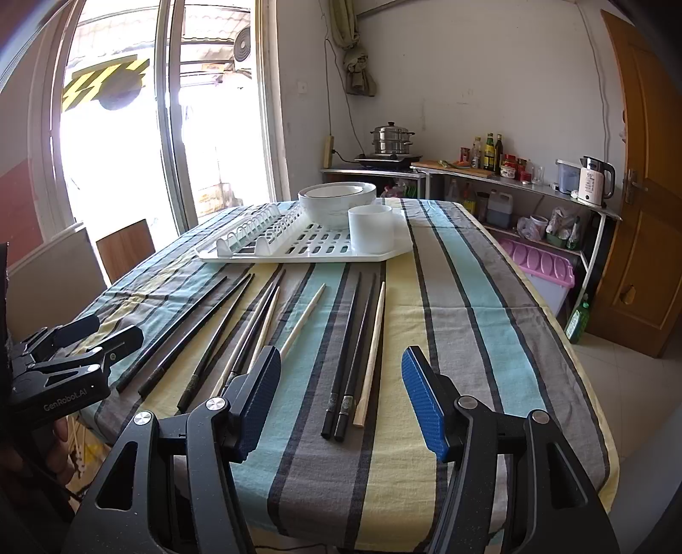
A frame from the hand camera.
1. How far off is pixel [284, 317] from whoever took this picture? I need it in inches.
That's 11.3 inches.
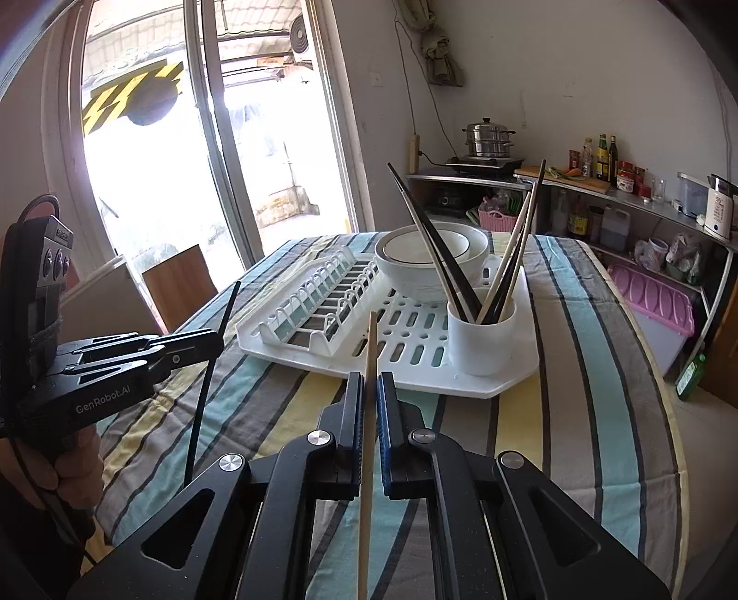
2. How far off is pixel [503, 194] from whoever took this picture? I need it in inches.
That's 47.0 inches.
